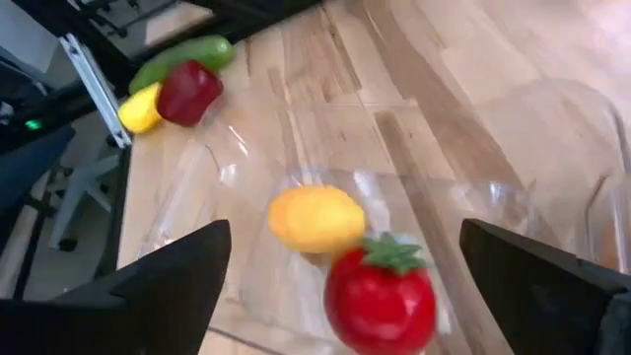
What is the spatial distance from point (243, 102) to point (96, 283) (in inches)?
14.43

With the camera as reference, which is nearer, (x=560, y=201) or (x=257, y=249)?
(x=560, y=201)

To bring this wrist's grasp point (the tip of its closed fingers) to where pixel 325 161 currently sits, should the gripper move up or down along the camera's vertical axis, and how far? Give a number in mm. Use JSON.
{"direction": "up", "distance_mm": 37}

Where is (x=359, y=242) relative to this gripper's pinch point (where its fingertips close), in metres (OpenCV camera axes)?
(0.018, 0.028, 0.129)

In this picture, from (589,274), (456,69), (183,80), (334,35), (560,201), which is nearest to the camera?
(589,274)

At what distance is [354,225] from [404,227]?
5.5 centimetres

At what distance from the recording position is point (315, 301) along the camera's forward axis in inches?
10.40

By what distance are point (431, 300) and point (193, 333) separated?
0.481 ft

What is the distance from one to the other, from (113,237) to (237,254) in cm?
17.4

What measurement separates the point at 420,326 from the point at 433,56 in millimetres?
278

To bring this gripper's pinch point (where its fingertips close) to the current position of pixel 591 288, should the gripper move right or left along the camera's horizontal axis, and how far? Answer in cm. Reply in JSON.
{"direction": "right", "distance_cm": 4.2}

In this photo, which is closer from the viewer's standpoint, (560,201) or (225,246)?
(225,246)

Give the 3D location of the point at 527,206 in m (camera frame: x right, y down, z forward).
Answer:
(0.160, 0.021, 0.245)

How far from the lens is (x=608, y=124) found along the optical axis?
25.3 centimetres

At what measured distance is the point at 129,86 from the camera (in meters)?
0.479

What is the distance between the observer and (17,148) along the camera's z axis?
1.788 ft

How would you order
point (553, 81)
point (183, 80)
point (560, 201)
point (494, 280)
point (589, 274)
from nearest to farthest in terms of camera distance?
point (589, 274) → point (494, 280) → point (560, 201) → point (553, 81) → point (183, 80)

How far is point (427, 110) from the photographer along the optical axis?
12.33 inches

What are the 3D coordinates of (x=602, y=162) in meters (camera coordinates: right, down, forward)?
(0.215, -0.013, 0.242)

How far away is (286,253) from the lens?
0.291m

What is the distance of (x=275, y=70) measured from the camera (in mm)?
414

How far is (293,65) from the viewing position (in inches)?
16.06

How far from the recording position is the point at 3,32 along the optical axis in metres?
2.097

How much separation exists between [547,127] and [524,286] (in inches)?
9.66

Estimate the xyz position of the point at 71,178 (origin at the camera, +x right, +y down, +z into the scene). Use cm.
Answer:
(-128.2, -0.3, 162.8)

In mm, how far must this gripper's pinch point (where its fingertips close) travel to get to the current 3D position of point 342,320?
100

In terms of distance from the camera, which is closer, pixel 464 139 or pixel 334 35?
pixel 464 139
